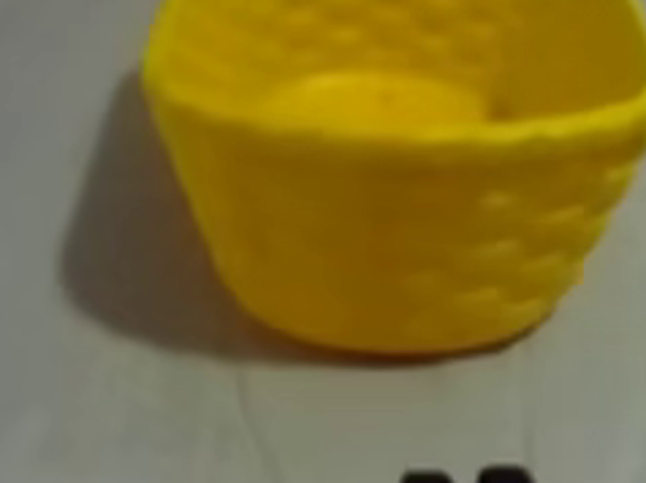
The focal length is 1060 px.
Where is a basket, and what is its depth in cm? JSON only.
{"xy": [405, 69], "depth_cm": 55.5}
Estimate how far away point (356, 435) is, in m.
0.381
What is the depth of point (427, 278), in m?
0.369
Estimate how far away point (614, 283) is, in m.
0.464
